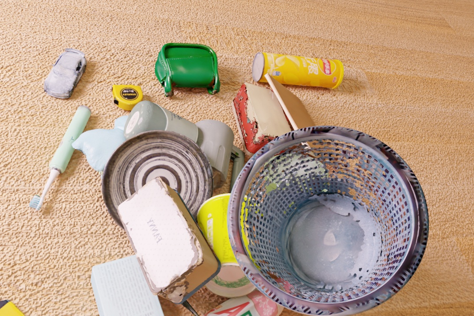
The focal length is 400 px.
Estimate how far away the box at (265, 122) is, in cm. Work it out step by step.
Opposite edges: (243, 83), (270, 141)
Physical span across the line of sight ≈ 12.7 cm
Span in the image = sqrt((270 - 243)^2 + (141 - 83)^2) = 64 px
Depth = focal length * physical span / span in the image = 400 * 12.7 / 64 = 79.4 cm
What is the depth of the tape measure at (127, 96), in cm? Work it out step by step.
Opposite edges: (112, 96), (143, 96)
Physical span across the line of sight ≈ 6.0 cm
Span in the image = 143 - 112 = 31 px
Depth = focal length * physical span / span in the image = 400 * 6.0 / 31 = 77.4 cm
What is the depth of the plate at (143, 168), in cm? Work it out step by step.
Opposite edges: (101, 179), (213, 179)
Physical span across the line of sight ≈ 18.2 cm
Span in the image = 213 - 101 = 112 px
Depth = focal length * physical span / span in the image = 400 * 18.2 / 112 = 65.0 cm
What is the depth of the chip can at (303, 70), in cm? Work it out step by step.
Opposite edges: (252, 66), (343, 75)
Physical span across the line of sight ≈ 21.9 cm
Span in the image = sqrt((343 - 252)^2 + (75 - 66)^2) = 91 px
Depth = focal length * physical span / span in the image = 400 * 21.9 / 91 = 96.3 cm
